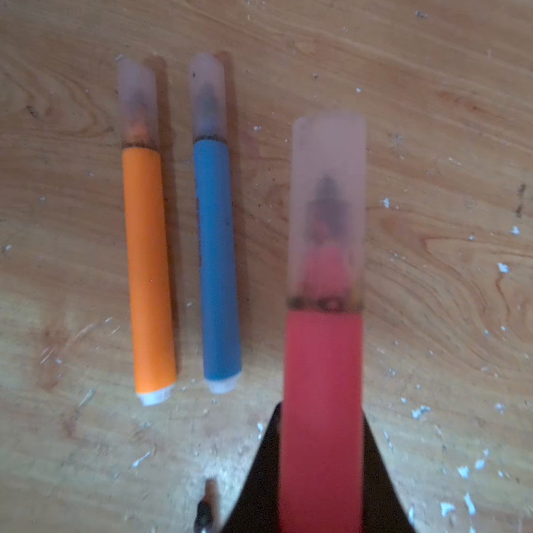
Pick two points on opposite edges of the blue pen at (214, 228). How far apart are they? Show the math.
Actual span ~ 13.4 cm
Edge pixels: (206, 54), (223, 392)
Span in the image = sqrt((223 - 206)**2 + (392 - 54)**2) = 338 px
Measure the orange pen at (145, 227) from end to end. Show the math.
Actual span ~ 13.4 cm
Edge pixels: (135, 62), (157, 403)
Span in the image = sqrt((157 - 135)**2 + (403 - 62)**2) = 342 px
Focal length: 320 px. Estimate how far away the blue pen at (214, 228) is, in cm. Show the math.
Distance from the camera = focal length * actual span / span in the image = 320 * 13.4 / 338 = 12.7 cm
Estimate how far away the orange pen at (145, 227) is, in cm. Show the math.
Distance from the camera = focal length * actual span / span in the image = 320 * 13.4 / 342 = 12.5 cm
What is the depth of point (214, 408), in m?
0.142
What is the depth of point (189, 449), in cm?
14.0
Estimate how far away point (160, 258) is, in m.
0.135
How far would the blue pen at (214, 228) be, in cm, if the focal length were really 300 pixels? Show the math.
Distance from the camera = focal length * actual span / span in the image = 300 * 13.4 / 338 = 11.9 cm
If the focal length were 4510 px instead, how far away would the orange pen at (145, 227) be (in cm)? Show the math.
Distance from the camera = focal length * actual span / span in the image = 4510 * 13.4 / 342 = 176.7 cm
